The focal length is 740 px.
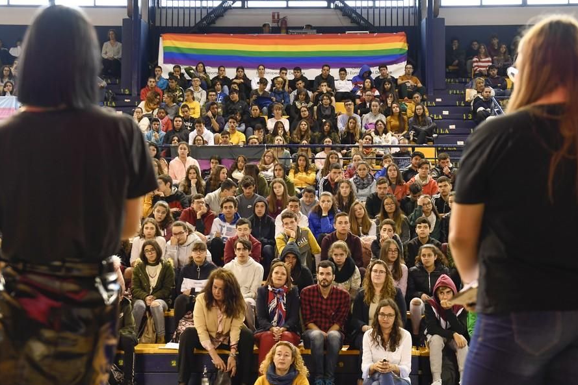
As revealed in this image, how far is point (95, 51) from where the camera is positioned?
2.00 m

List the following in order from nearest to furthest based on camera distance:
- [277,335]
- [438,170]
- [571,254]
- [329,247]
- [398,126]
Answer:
[571,254], [277,335], [329,247], [438,170], [398,126]

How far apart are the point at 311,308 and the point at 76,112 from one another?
17.6 feet

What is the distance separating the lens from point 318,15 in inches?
752

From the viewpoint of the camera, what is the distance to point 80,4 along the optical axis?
18711mm

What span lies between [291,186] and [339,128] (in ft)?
13.0

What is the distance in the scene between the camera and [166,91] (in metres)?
15.6

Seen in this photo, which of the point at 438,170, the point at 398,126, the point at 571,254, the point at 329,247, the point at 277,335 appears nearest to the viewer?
the point at 571,254

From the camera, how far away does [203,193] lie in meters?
10.2

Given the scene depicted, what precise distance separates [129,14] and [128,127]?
16.7 metres

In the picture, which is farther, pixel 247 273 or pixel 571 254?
pixel 247 273

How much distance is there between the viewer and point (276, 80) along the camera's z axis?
15.7m

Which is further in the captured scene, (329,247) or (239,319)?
(329,247)

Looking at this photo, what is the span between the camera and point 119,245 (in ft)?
6.69

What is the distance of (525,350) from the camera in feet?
5.75

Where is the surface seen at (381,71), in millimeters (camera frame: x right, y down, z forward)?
(2013, -2633, 16133)

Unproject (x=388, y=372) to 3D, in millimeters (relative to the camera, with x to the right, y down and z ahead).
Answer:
(842, 1531, 6306)

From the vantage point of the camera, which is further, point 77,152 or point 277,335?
point 277,335

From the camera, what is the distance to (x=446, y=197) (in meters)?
9.47

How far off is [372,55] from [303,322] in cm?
1132

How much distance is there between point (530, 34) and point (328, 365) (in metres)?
5.18

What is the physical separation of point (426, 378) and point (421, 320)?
580mm

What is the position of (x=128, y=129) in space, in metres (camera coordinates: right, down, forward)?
(-0.42, -0.17, 1.95)
